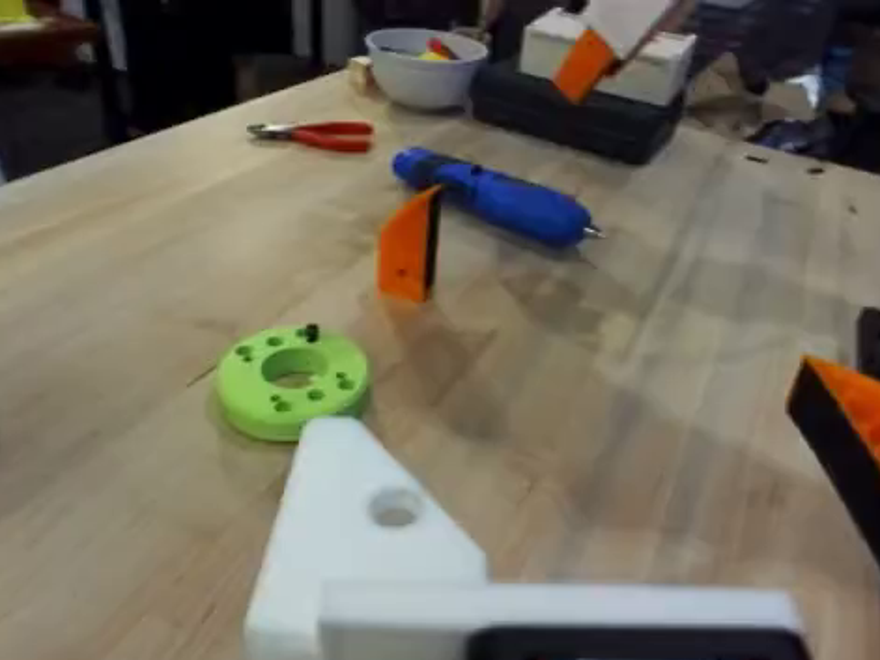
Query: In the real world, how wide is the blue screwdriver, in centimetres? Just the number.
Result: 4
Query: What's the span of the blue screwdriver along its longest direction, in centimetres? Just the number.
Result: 21
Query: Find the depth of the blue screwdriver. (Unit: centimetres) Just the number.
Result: 59
